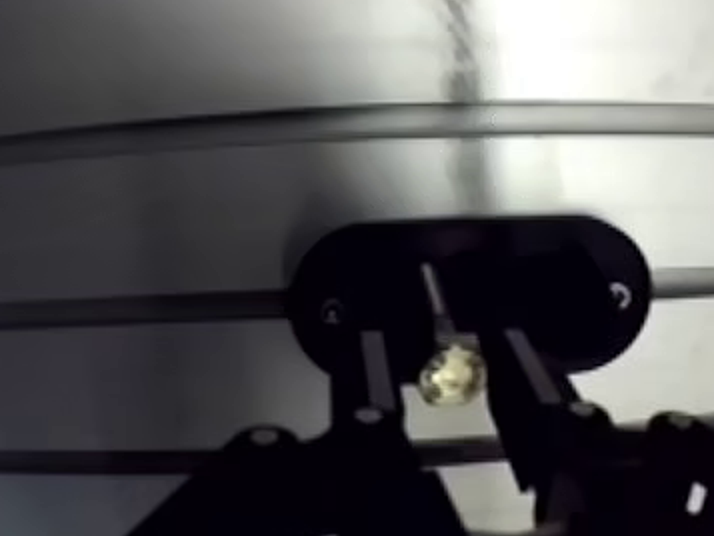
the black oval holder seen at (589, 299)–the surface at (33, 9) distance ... 17.6cm.
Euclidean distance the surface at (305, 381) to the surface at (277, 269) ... 3.5cm.
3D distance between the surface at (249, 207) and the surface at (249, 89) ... 3.3cm.
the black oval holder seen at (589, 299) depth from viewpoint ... 20.6cm.
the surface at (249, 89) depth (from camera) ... 20.4cm.
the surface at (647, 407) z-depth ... 23.1cm.
